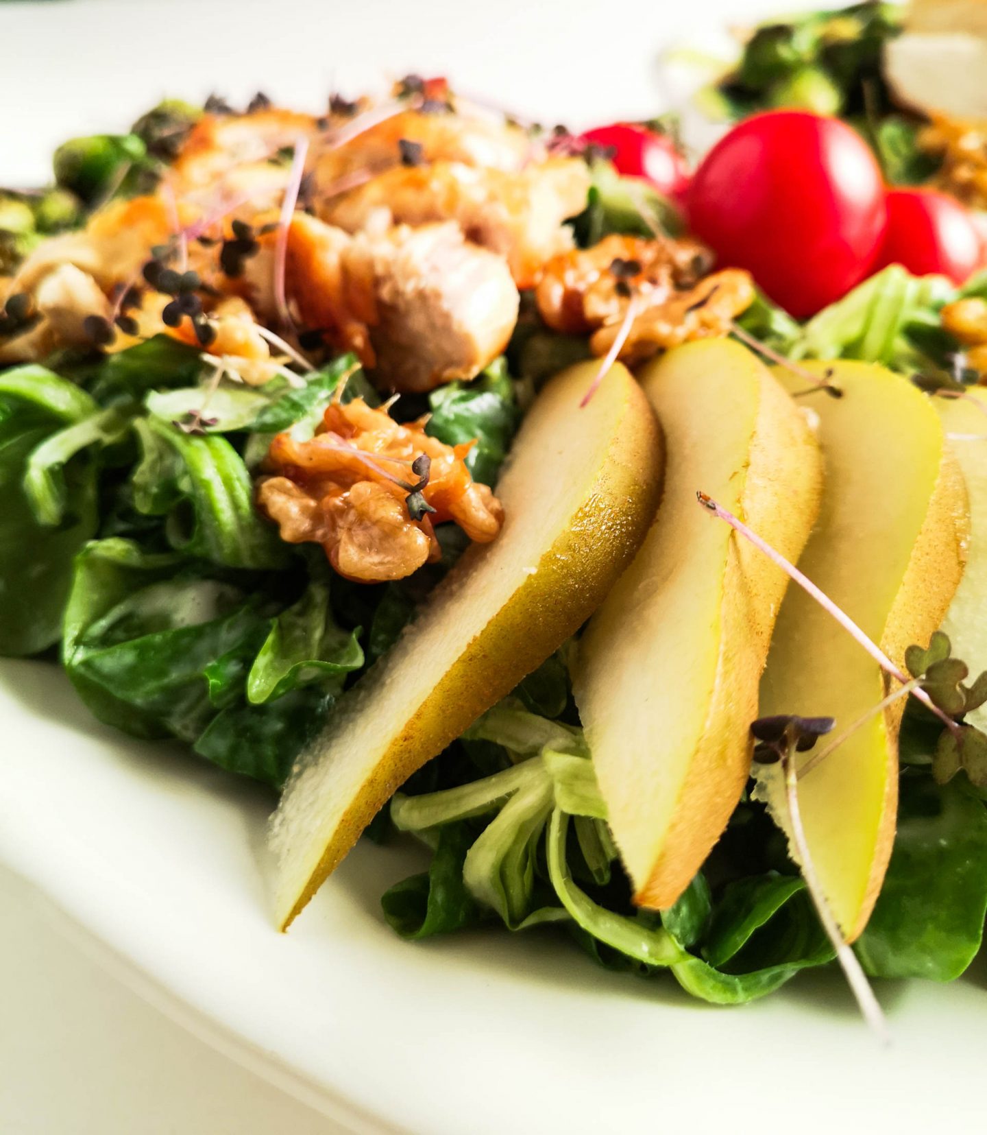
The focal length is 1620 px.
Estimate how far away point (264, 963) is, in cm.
17.4
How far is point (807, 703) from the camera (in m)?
0.185
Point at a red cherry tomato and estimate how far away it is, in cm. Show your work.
Position in the image: (791, 206)
Endpoints: (727, 135), (859, 280)
Size in the image = √((859 - 727)² + (280 - 135)²) = 196 px
Real size ≈ 3.3 cm
Depth = focal length · real size / size in the image = 1620 · 3.3 / 196 = 27.3 cm
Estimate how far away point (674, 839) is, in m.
0.165
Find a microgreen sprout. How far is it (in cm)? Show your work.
Position in the image: (789, 821)
Endpoints: (772, 719), (885, 1043)
Size in the image = √((885 - 772)² + (1043 - 719)²) = 343 px
Real size ≈ 3.7 cm
Depth = focal length · real size / size in the image = 1620 · 3.7 / 343 = 17.5 cm
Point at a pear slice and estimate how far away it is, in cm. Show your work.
Position in the image: (883, 594)
Endpoints: (842, 930), (887, 372)
Size in the image = √((887 - 842)² + (930 - 372)²) = 560 px
Real size ≈ 6.6 cm
Depth = focal length · real size / size in the image = 1620 · 6.6 / 560 = 19.1 cm
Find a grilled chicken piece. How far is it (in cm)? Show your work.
Position in the image: (477, 206)
Endpoints: (320, 201), (581, 210)
Size in the image = √((581 - 320)² + (210 - 201)²) = 261 px
Real size ≈ 3.8 cm
Depth = focal length · real size / size in the image = 1620 · 3.8 / 261 = 23.6 cm
